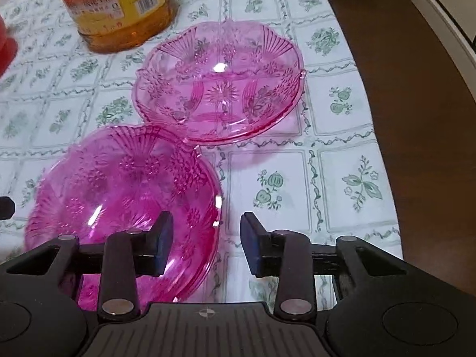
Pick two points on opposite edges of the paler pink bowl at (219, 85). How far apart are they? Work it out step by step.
Physical size ~ 18.1 cm
Edge pixels: (132, 92), (305, 74)
Size in pixels = sqrt((305 - 132)**2 + (92 - 74)**2) = 174 px
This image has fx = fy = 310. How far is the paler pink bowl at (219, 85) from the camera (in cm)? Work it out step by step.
Depth = focal length * physical size / size in pixels = 310 * 18.1 / 174 = 32.2 cm
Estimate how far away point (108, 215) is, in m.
0.276
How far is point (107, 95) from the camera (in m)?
0.378
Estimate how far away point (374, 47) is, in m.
1.058
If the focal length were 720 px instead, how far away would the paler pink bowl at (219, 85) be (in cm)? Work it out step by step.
Depth = focal length * physical size / size in pixels = 720 * 18.1 / 174 = 74.9 cm
